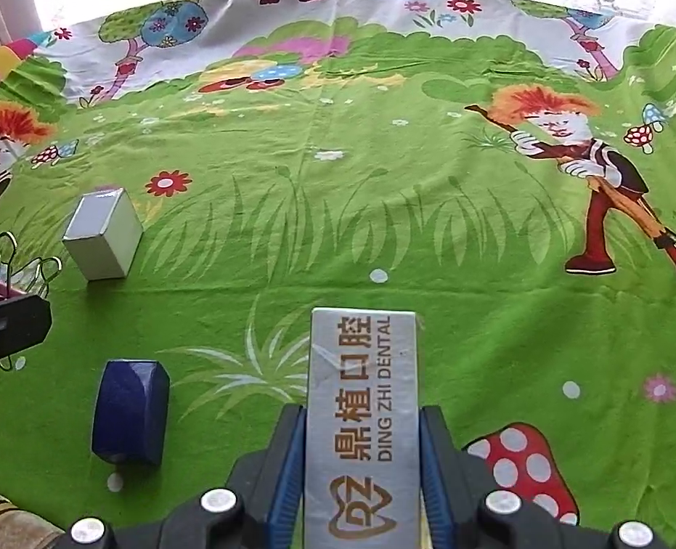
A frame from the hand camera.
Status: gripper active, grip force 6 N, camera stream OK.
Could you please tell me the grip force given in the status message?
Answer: The grip force is 6 N.
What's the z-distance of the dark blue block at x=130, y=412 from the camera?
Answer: 0.178 metres.
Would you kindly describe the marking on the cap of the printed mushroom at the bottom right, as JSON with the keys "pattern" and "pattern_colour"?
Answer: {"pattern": "spots", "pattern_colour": "white"}
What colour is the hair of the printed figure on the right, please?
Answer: Orange-red
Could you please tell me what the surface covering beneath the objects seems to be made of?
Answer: It seems to be made of fabric.
